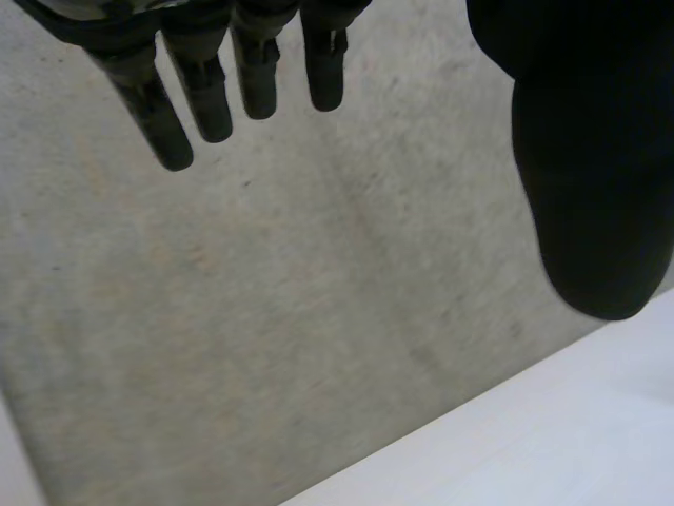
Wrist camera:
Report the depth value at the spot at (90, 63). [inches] Roughly 25.7 inches from the viewpoint.
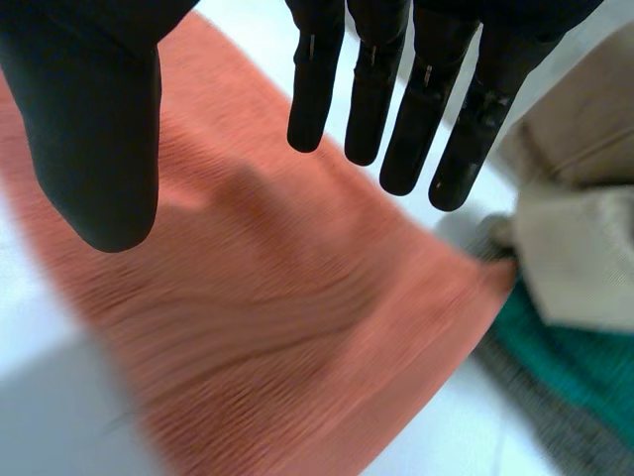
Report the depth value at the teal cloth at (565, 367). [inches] Roughly 7.2 inches from the viewpoint.
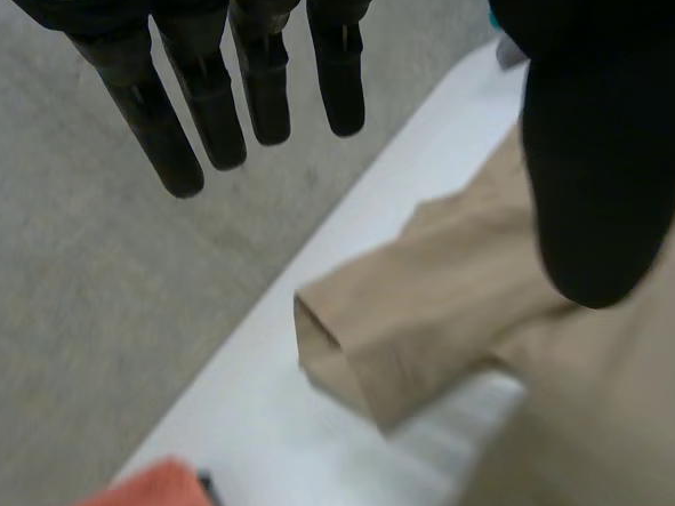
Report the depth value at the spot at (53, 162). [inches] Roughly 23.9 inches from the viewpoint.
